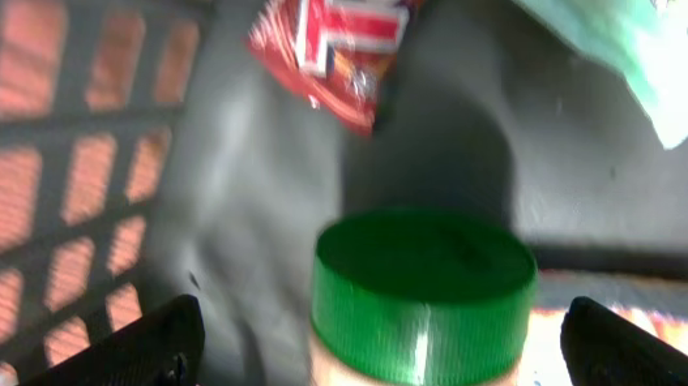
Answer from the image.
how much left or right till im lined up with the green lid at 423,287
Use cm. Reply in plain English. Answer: Looks like 1.2 cm right.
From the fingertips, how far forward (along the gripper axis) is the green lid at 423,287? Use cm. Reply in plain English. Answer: Around 1.2 cm forward.
